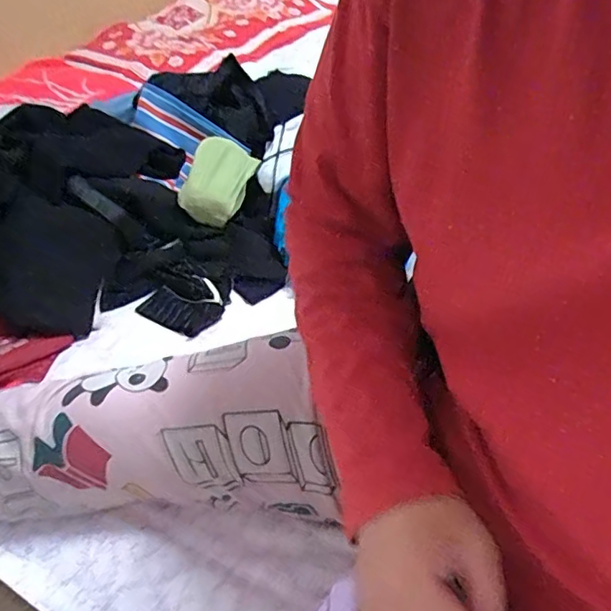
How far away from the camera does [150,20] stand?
57.03 inches

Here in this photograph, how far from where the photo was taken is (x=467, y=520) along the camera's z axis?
0.29 metres

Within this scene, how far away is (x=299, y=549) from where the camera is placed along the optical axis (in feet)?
1.60

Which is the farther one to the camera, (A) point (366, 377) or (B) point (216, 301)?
(B) point (216, 301)

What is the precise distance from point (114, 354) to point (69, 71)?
0.81 metres

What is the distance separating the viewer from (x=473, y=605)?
11.00 inches

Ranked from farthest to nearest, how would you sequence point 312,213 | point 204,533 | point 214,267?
point 214,267
point 204,533
point 312,213

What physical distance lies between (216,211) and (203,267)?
76mm

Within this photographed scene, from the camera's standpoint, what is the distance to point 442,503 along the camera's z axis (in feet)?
0.97

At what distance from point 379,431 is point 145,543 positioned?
279 mm

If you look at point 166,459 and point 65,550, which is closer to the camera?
point 166,459

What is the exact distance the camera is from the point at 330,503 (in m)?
0.46

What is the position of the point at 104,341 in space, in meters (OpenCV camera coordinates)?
(-0.252, 0.045, 0.699)

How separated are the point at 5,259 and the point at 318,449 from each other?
467 millimetres

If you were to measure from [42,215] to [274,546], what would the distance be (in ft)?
1.57

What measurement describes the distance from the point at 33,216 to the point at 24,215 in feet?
0.04

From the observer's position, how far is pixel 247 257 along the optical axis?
762mm

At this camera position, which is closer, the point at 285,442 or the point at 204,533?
the point at 285,442

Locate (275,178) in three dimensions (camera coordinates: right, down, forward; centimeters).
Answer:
(-4.4, -18.4, 81.2)

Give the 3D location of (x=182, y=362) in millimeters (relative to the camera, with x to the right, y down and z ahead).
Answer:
(-105, 49, 478)

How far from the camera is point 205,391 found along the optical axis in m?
0.46

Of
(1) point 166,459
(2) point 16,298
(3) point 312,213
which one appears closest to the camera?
(3) point 312,213

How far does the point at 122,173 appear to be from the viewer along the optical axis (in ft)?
2.50
